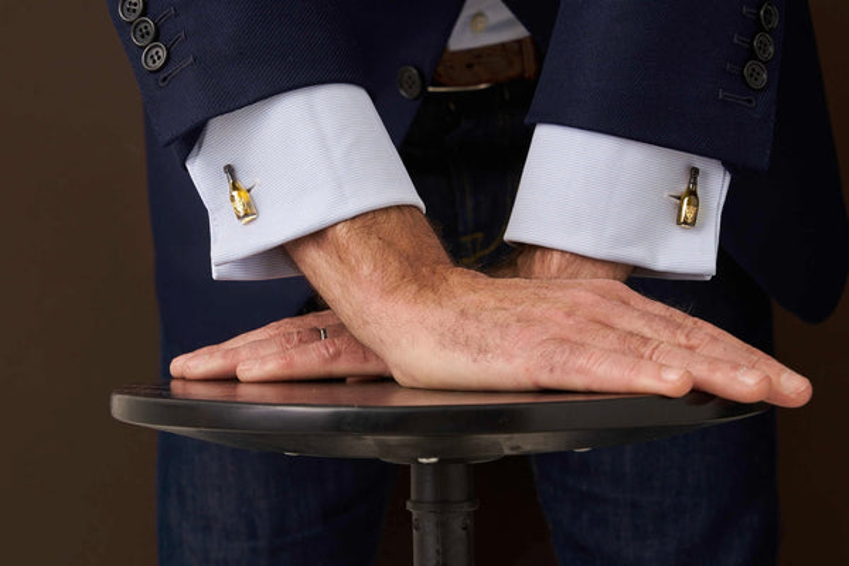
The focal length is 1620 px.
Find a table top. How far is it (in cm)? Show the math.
Location: (412, 419)
Edges: (112, 413), (763, 408)
Size in pixels = sqrt((763 - 112)^2 + (413 - 408)^2) = 651 px
True size: about 26.9 cm
Distance from the camera = focal length * true size / size in pixels = 1620 * 26.9 / 651 = 66.9 cm
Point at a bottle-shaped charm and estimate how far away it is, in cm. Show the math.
Location: (689, 201)
Edges: (684, 227), (695, 167)
Size in pixels = sqrt((695 - 684)^2 + (227 - 167)^2) = 61 px
True size: about 3.3 cm
Distance from the camera = focal length * true size / size in pixels = 1620 * 3.3 / 61 = 87.6 cm
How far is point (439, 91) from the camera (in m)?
1.083
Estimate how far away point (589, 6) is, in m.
0.883
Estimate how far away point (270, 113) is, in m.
0.856
